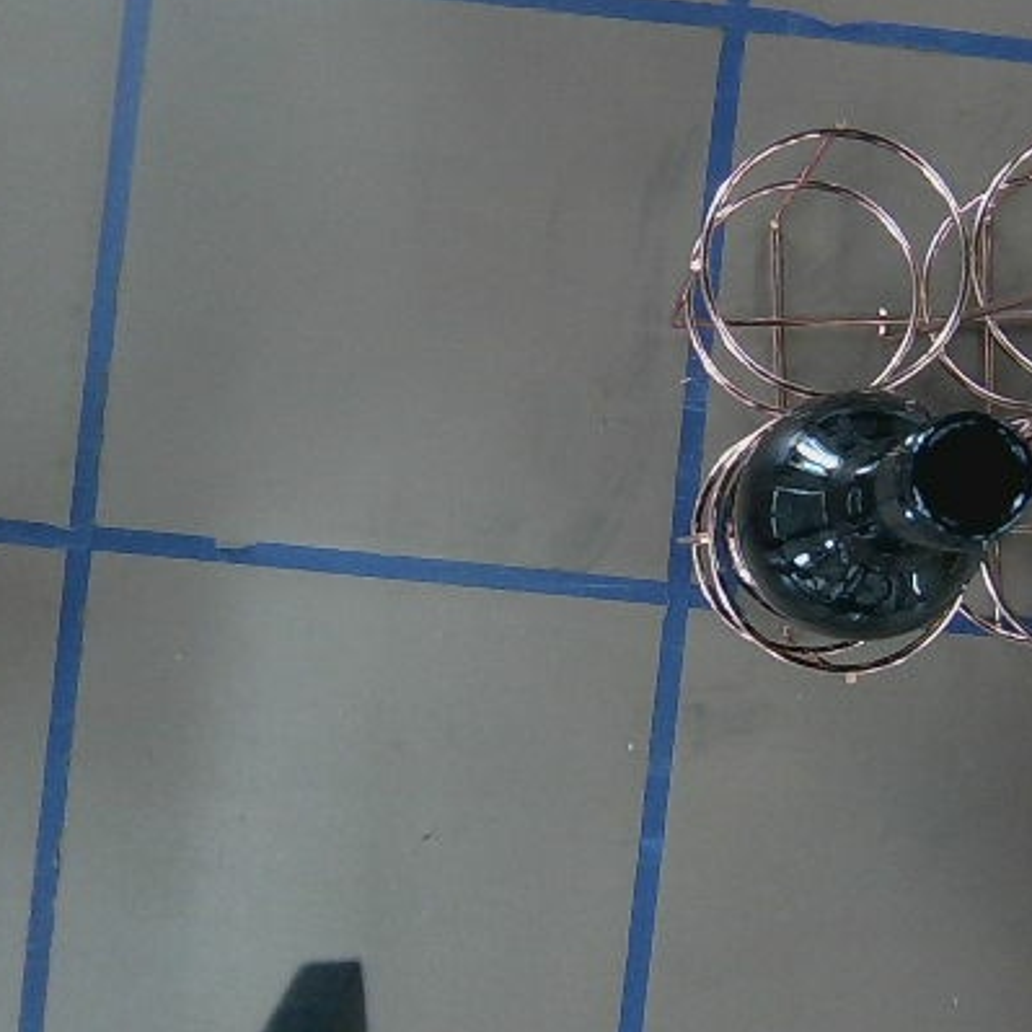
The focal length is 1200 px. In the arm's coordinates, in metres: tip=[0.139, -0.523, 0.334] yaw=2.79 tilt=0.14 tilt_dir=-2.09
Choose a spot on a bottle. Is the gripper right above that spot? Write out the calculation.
Bottle: pixel (901, 487)
Where the gripper would land: (650, 716)
Offset right in the image ≈ 0.044 m
Offset up in the image ≈ 0.072 m
Image right, in the arm's axes = (cos(yaw), sin(yaw)) = (cos(2.79), sin(2.79)) = (-0.939, 0.344)
Image up, in the arm's axes = (-sin(yaw), cos(yaw)) = (-0.344, -0.939)
Move = offset right * image right + offset up * image up = 0.044 * (-0.939, 0.344) + 0.072 * (-0.344, -0.939) = (-0.066, -0.052) m
New position = tip + move = (0.139, -0.523) + (-0.066, -0.052) = (0.073, -0.575) m
Length of the move = sqrt((-0.066)^2 + (-0.052)^2) = 0.084 m
Lined up (within 0.02 m)? 0.084 >= 0.02, so no
